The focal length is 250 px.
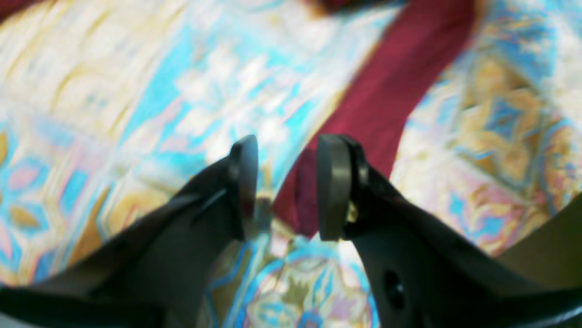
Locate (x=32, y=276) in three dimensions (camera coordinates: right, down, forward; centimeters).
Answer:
(-12.7, 5.3, 11.7)

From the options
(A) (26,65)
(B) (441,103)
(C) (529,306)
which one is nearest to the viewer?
(C) (529,306)

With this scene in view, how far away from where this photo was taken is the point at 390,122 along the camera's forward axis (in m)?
0.159

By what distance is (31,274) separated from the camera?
0.117m

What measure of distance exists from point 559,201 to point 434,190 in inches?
4.17

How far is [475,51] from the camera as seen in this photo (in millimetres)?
173

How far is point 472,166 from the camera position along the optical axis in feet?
0.547

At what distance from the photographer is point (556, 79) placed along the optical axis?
0.601 feet

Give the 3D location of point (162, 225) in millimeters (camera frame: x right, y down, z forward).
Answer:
(-34, 15, 63)

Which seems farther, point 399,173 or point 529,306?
point 399,173

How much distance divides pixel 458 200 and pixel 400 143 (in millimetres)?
55

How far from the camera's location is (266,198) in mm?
139

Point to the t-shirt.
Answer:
(391, 91)

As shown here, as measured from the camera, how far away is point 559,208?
0.583 ft

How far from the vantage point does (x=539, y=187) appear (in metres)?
0.175

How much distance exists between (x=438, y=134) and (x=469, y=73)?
0.168ft

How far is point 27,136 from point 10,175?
0.020 m

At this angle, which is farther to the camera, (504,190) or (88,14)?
(504,190)
